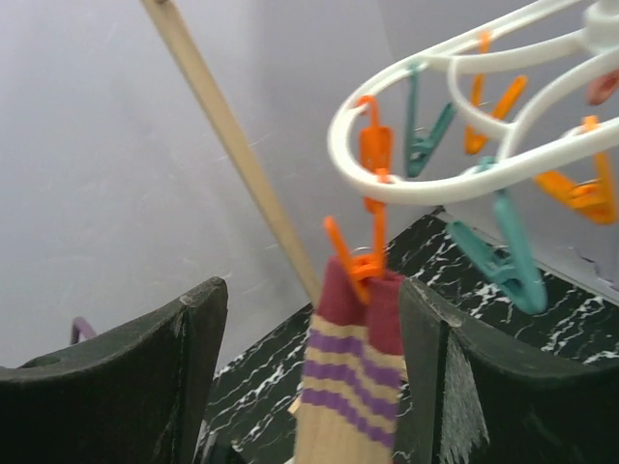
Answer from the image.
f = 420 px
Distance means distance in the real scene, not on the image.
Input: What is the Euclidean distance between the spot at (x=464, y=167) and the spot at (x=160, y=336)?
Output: 74.3 centimetres
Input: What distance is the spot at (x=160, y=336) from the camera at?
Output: 9.3 centimetres
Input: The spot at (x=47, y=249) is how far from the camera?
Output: 61.1 centimetres
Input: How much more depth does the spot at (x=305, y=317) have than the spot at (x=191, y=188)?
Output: 13.0 centimetres
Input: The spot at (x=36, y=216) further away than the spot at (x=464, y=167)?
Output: nope
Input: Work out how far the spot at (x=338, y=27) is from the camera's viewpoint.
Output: 68.0 centimetres
